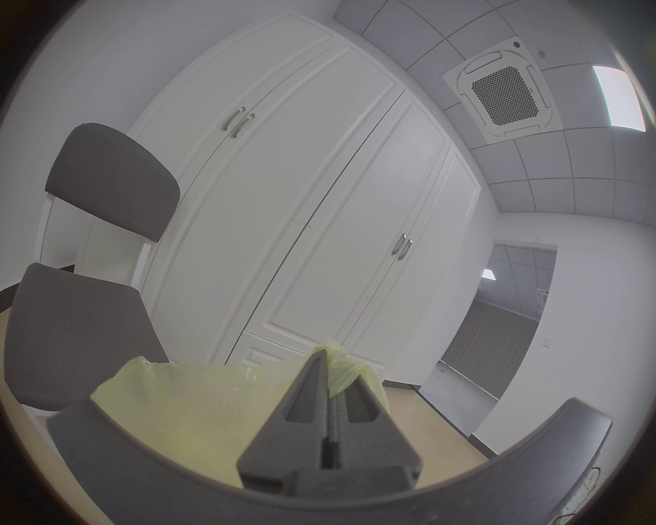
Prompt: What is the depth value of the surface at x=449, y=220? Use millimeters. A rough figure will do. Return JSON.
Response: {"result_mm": 822}

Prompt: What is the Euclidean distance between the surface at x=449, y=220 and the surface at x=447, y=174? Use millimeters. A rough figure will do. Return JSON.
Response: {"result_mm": 249}

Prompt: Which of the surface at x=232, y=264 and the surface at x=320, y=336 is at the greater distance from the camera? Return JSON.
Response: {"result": "surface at x=320, y=336"}

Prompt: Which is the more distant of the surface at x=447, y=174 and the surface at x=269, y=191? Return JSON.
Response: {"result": "surface at x=447, y=174"}

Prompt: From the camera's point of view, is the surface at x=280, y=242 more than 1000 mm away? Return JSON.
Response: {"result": false}

